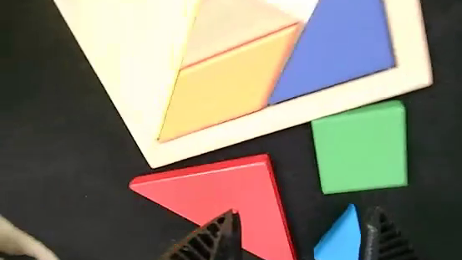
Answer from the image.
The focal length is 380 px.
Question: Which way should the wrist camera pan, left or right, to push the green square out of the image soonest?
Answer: left

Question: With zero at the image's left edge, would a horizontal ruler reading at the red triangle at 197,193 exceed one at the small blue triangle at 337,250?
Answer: no

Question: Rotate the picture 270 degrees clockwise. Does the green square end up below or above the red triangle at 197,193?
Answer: above

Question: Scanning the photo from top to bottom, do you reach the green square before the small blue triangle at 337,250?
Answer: yes

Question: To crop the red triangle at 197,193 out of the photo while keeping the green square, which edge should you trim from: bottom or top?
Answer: bottom

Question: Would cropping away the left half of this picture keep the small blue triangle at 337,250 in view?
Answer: yes

